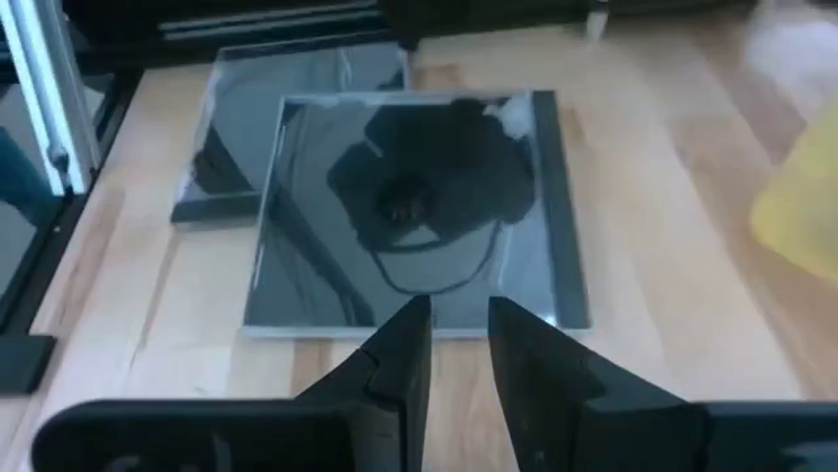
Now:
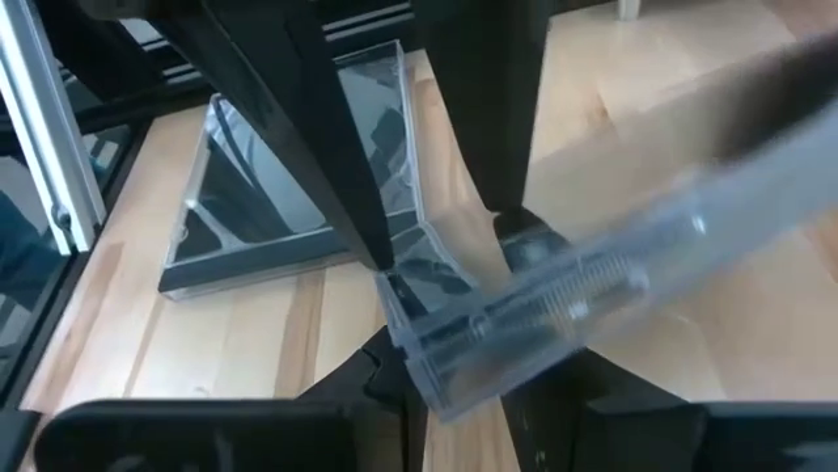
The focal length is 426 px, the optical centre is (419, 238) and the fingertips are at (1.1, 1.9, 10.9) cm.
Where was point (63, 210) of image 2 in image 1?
[59, 150]
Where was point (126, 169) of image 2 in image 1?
[118, 117]
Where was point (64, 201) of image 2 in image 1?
[63, 140]
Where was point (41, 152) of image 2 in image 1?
[41, 88]
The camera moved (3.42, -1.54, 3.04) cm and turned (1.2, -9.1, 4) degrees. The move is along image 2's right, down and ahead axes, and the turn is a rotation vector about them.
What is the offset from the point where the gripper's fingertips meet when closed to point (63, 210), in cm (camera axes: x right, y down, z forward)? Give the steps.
In image 1: (59, 150)
Lens distortion: small
With the camera's turn undone = (59, 150) rotated by (-1.2, 9.1, -4) degrees = (159, 189)
Parallax in x = 159 - 63 = 96 px
Pixels from centre = 159 - 419 = -260 px
Depth = (focal length · move right - pixels from centre · move ahead) / parallax = (426 · 3.42 - (-260) · 3.04) / 96 = (1456.92 - (-790.4)) / 96 = 2247.32 / 96 = 23.4 cm
Right of the camera ≈ -19.9 cm
Down from the camera ≈ -1.6 cm
From the fingertips = (right, down, depth) - fingertips = (-19.9, -1.6, 23.4) - (1.1, 1.9, 10.9) = (-21.0, -3.5, 12.5) cm
Is that point where the fingertips would close? no
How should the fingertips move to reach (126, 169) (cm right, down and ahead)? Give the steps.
In image 1: (118, 117)
Lens distortion: small
With the camera's turn undone = (118, 117) rotated by (-1.2, 9.1, -4) degrees = (205, 154)
Parallax in x = 205 - 126 = 79 px
Pixels from centre = 205 - 419 = -214 px
Depth = (focal length · move right - pixels from centre · move ahead) / parallax = (426 · 3.42 - (-214) · 3.04) / 79 = (1456.92 - (-650.56)) / 79 = 2107.48 / 79 = 26.7 cm
Right of the camera ≈ -18.6 cm
Down from the camera ≈ -4.4 cm
From the fingertips = (right, down, depth) - fingertips = (-18.6, -4.4, 26.7) - (1.1, 1.9, 10.9) = (-19.7, -6.3, 15.8) cm
Is that point where the fingertips would close? no
